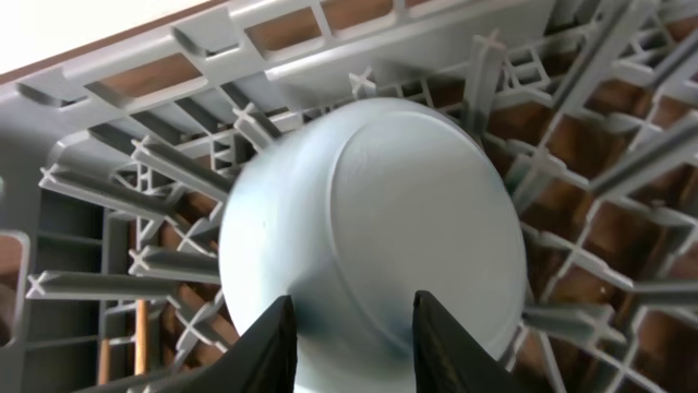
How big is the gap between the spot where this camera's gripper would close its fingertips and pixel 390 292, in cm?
1.5

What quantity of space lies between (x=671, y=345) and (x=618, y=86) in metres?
0.140

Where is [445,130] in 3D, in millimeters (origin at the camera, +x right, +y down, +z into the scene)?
(36, -23, 128)

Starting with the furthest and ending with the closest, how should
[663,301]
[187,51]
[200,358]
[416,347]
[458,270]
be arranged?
[200,358] > [187,51] > [663,301] > [458,270] > [416,347]

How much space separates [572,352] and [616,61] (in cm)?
16.0

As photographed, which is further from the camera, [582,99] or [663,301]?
[582,99]

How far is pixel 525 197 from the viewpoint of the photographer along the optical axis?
6.93 inches

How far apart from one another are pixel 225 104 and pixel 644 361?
26.9 cm

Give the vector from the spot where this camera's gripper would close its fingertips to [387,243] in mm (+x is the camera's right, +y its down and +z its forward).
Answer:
(12, -20, 9)

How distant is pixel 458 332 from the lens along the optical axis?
0.070 metres

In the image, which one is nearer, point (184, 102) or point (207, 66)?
point (207, 66)

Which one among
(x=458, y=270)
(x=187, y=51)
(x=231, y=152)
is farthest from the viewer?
(x=231, y=152)

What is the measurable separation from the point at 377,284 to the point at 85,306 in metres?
0.226

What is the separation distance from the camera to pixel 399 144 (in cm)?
11.7

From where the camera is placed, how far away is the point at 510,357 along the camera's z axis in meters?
0.171

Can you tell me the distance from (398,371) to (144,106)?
0.678 ft

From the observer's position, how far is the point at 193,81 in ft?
0.672

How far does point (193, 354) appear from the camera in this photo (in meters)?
0.215

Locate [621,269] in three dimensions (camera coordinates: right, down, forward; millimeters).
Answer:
(142, 38, 181)

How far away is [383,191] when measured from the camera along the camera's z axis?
0.356ft

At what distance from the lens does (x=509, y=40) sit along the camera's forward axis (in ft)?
0.678

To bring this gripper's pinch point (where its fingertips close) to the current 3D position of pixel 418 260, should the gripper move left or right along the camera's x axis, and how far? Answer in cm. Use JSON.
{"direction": "right", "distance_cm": 2.2}

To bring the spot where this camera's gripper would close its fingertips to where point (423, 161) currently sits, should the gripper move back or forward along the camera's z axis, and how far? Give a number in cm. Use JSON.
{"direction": "forward", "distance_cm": 2.5}

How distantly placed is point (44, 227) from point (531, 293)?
28.1cm

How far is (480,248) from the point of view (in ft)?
0.393

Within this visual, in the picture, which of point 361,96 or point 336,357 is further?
point 361,96

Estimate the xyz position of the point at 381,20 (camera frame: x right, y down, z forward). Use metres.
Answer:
(0.019, -0.092, 0.186)
